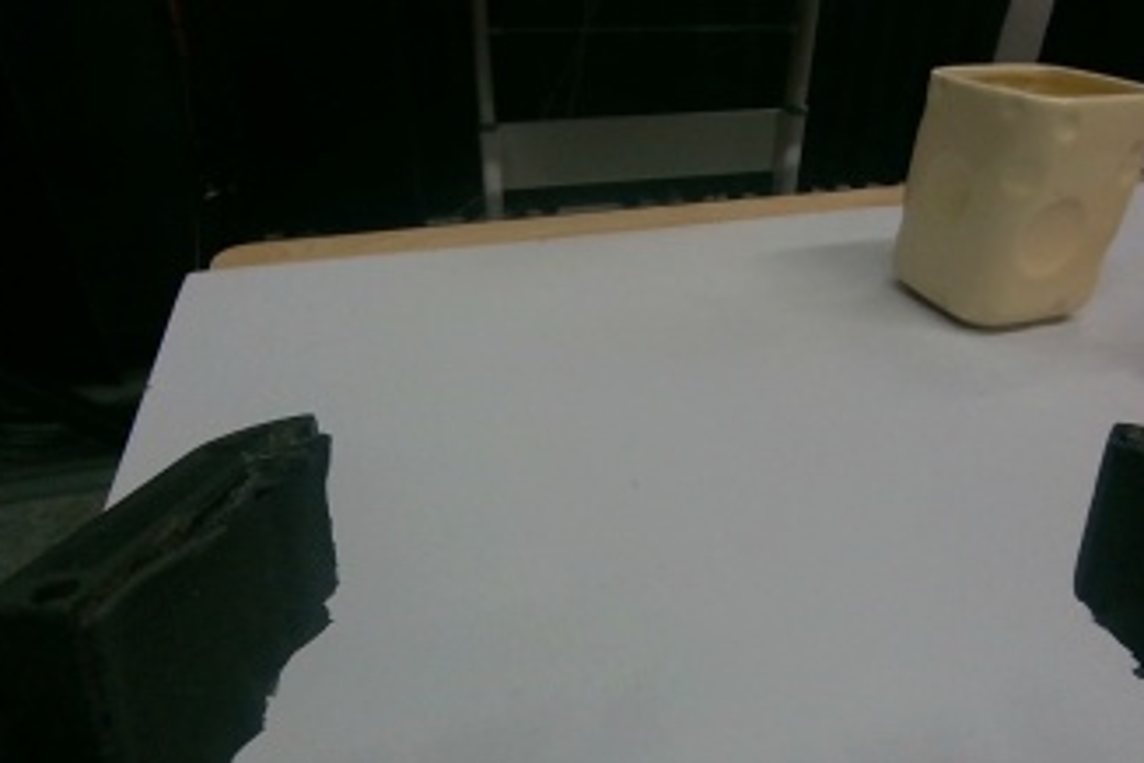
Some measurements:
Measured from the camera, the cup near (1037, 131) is 322mm away.
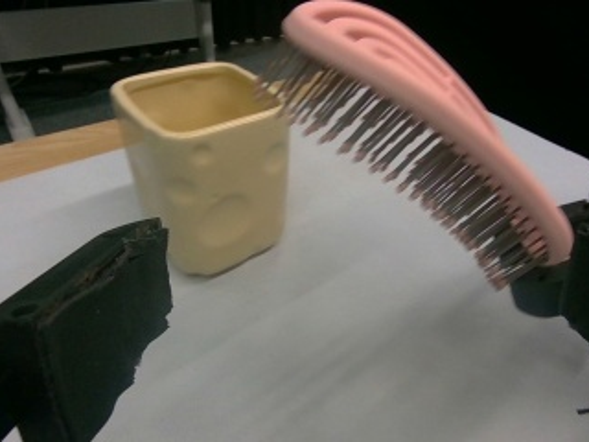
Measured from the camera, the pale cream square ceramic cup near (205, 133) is 198mm away.
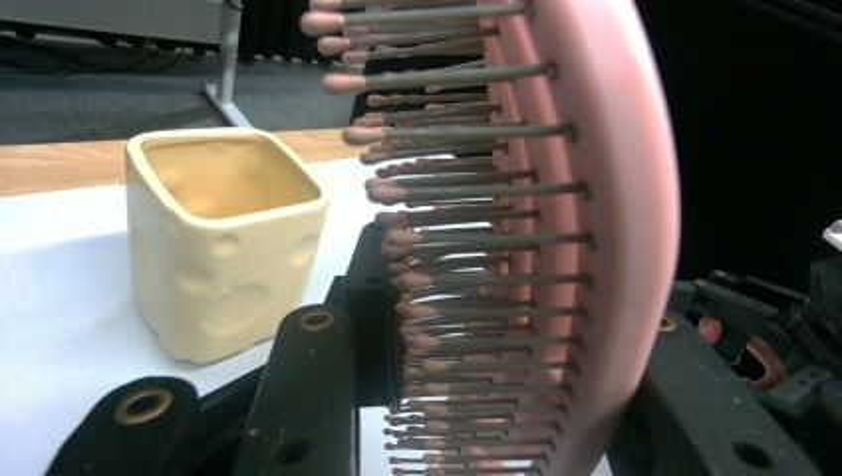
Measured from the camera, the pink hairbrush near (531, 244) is 61mm away.
